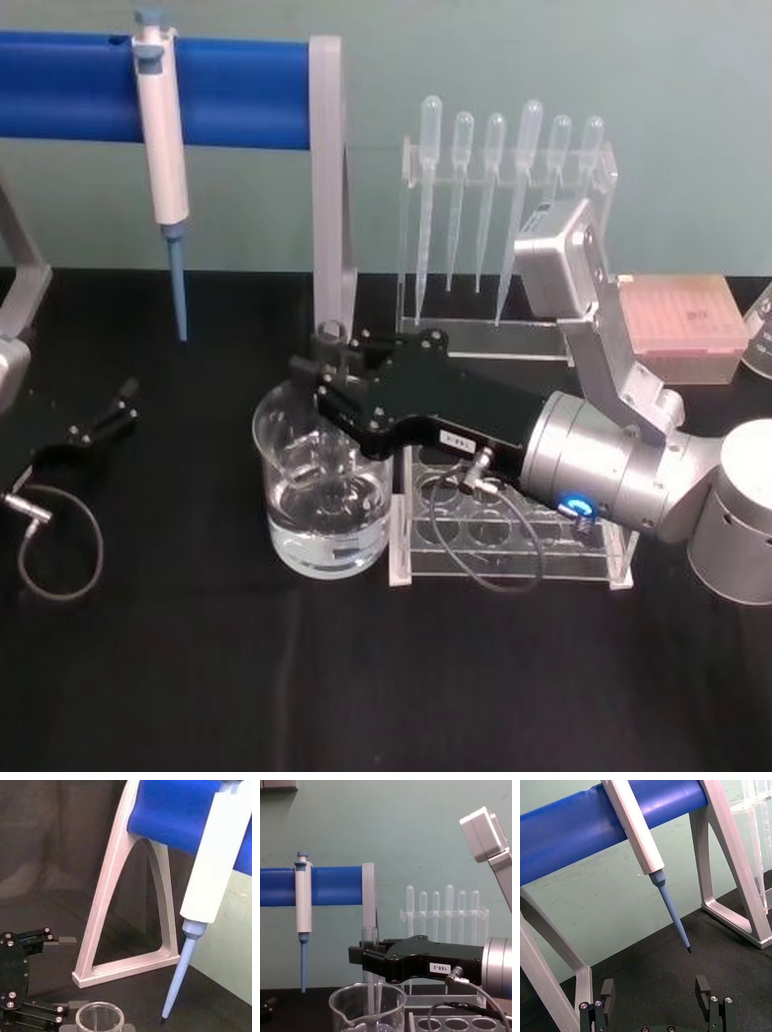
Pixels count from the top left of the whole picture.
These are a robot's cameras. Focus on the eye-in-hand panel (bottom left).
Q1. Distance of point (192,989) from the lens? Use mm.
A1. 534

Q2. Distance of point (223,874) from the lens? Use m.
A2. 0.328

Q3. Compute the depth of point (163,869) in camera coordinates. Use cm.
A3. 52.0

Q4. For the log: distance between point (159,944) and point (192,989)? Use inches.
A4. 5.0

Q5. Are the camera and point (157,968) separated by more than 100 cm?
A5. nope

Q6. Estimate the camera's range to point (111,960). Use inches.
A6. 23.3

